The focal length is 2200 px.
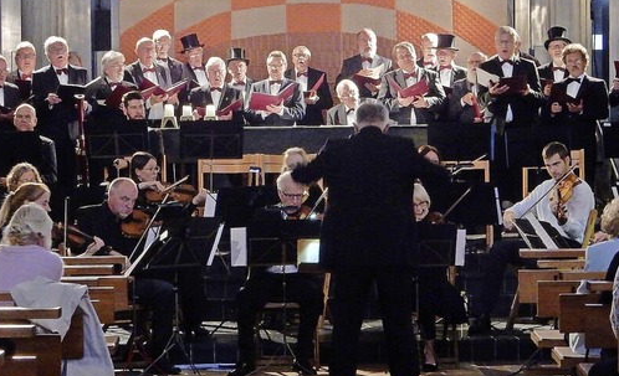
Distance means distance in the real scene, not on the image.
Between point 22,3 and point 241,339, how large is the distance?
6.64 meters

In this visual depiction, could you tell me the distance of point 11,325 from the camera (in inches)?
297

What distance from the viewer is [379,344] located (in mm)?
13103

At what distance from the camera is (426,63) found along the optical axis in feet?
59.9

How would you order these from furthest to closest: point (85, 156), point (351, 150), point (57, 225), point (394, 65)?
point (394, 65), point (85, 156), point (57, 225), point (351, 150)

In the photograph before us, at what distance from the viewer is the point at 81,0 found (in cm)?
2046

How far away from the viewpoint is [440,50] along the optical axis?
17885 millimetres

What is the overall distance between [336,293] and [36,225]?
1.87 meters

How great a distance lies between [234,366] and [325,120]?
558 cm

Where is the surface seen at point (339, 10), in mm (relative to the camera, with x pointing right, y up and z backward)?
(291, 1696, -20946)

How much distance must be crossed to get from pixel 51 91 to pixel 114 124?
5.18 feet

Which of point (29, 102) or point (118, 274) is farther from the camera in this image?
point (29, 102)

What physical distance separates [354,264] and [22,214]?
5.95 feet

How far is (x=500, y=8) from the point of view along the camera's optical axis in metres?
20.7

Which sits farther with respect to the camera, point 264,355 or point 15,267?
point 264,355

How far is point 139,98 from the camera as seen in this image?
15877 millimetres

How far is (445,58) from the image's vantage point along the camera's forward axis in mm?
17907

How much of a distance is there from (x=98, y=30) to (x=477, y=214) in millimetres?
8415

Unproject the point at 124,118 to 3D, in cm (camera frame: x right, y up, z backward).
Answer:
(-133, 50, -1582)

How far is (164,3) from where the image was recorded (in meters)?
21.0

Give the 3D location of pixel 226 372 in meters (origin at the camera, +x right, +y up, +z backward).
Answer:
(-0.48, -1.07, -12.64)

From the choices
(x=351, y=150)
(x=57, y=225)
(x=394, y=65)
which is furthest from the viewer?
(x=394, y=65)

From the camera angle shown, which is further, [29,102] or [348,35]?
[348,35]
